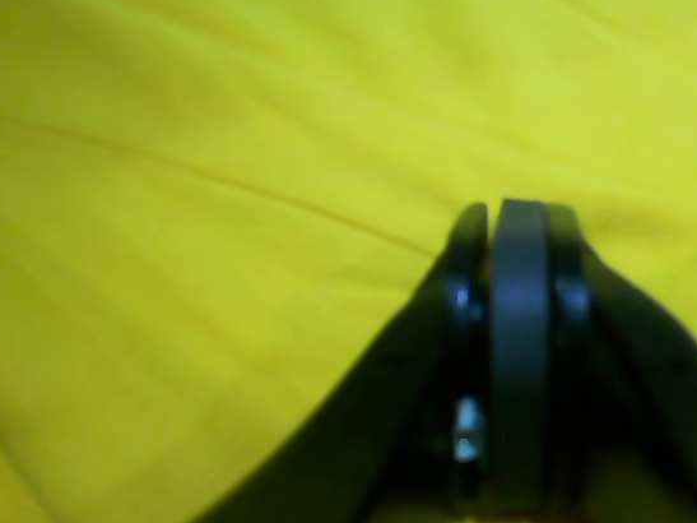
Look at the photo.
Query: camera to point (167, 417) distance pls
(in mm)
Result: 137 mm.
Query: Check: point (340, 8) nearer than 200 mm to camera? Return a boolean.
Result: True
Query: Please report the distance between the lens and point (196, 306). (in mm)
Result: 143 mm.
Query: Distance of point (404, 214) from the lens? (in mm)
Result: 140 mm.
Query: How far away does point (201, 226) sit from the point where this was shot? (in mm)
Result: 148 mm.
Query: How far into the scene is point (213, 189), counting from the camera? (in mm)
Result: 149 mm.
